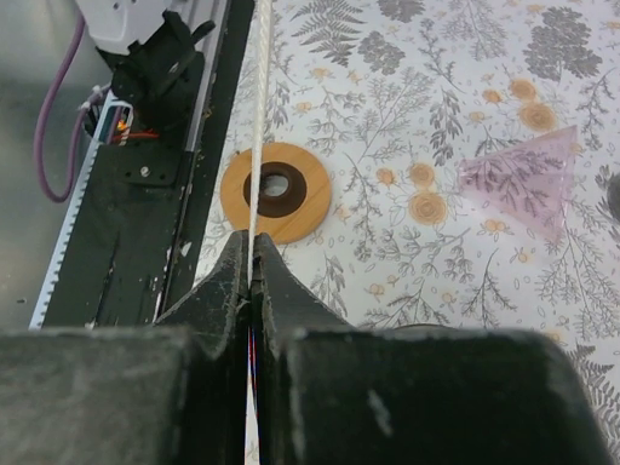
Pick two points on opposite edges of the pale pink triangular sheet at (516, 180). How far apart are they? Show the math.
True span ≈ 12.0 cm
Endpoints: (458, 177), (571, 183)
Span in pixels = sqrt((571 - 458)^2 + (183 - 177)^2) = 113 px
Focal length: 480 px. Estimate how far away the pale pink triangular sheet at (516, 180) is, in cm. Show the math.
Depth = focal length * true span / span in pixels = 480 * 12.0 / 113 = 51.0 cm
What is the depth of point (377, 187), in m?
0.520
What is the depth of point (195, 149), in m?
0.563
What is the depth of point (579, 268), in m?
0.462
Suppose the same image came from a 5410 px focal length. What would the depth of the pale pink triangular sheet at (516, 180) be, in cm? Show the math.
Depth = focal length * true span / span in pixels = 5410 * 12.0 / 113 = 574.5 cm
